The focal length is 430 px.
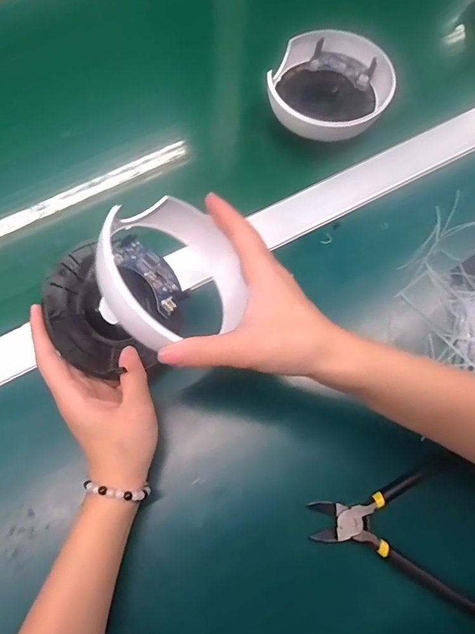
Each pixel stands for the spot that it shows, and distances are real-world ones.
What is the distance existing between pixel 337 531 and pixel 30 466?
0.240 m

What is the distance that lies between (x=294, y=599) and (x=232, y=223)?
0.887 ft

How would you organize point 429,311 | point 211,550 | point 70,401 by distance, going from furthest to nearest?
point 429,311, point 211,550, point 70,401

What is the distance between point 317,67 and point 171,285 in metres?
0.290

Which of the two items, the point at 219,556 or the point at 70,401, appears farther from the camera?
the point at 219,556

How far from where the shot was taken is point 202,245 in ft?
1.105

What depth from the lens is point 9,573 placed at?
295 mm

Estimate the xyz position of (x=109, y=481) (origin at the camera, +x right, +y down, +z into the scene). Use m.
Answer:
(-0.085, 0.108, 0.273)

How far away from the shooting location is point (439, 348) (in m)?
0.387

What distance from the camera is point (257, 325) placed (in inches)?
10.21

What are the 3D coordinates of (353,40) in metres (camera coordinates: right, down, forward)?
(0.110, -0.270, 0.454)

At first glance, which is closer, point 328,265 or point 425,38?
point 328,265

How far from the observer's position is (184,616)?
0.302m

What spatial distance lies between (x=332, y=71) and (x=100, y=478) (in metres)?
0.436

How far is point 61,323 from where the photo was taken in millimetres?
291

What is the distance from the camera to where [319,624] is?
309mm

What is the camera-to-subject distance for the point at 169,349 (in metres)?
0.250

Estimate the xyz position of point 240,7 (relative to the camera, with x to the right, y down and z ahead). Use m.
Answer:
(0.000, -0.525, 0.769)

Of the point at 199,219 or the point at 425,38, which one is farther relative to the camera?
the point at 425,38

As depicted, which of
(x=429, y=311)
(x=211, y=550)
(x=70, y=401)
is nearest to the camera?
(x=70, y=401)

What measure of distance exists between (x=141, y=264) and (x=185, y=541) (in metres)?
0.209

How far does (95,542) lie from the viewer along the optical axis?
26.0 centimetres

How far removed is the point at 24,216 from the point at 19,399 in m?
0.185
